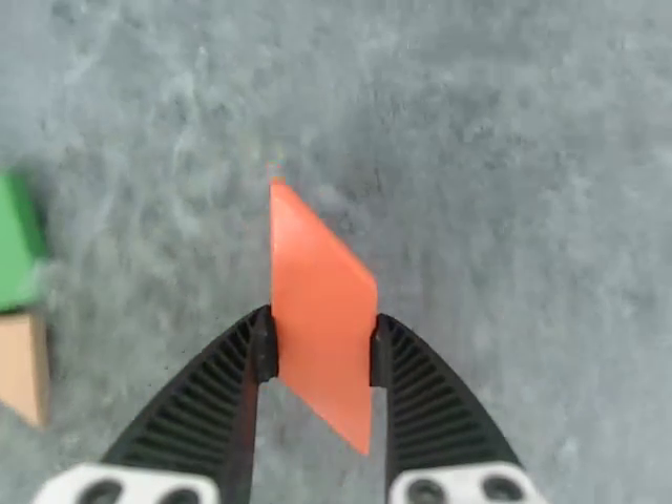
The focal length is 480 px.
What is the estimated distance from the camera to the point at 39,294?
0.489 ft

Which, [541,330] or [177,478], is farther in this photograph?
[541,330]

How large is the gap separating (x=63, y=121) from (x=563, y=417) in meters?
0.21

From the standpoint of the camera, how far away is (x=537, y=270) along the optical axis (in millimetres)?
180

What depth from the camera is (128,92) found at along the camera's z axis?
0.15 m

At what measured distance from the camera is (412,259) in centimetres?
17.1

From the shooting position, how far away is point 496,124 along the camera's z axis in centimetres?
17.0

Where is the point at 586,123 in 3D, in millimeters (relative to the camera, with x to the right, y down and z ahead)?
(93, -45, 175)

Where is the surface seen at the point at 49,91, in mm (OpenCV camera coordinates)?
(-84, -46, 143)

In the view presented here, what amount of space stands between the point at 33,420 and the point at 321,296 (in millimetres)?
102

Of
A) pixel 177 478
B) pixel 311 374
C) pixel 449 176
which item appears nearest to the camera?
pixel 177 478

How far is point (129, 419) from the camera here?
0.16 metres

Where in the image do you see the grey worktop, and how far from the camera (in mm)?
(504, 158), 172 mm

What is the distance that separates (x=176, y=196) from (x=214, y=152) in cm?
1.9

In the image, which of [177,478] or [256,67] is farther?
[256,67]

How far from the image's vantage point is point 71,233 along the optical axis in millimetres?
149

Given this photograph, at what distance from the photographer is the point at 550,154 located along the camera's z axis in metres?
0.17

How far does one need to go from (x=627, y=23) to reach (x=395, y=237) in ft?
0.38
